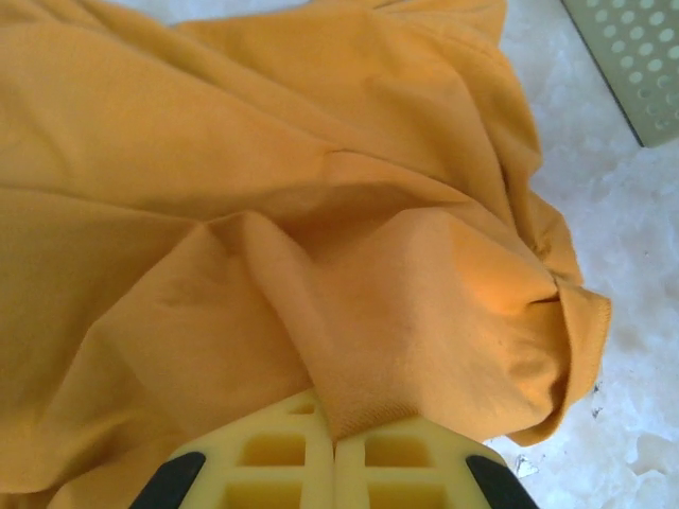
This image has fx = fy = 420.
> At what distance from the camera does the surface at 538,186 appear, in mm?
312 millimeters
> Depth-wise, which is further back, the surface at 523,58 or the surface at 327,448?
the surface at 523,58
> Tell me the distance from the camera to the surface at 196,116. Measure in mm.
198 millimeters
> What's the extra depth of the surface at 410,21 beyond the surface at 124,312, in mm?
108 millimeters
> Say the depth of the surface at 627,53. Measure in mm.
340 millimeters
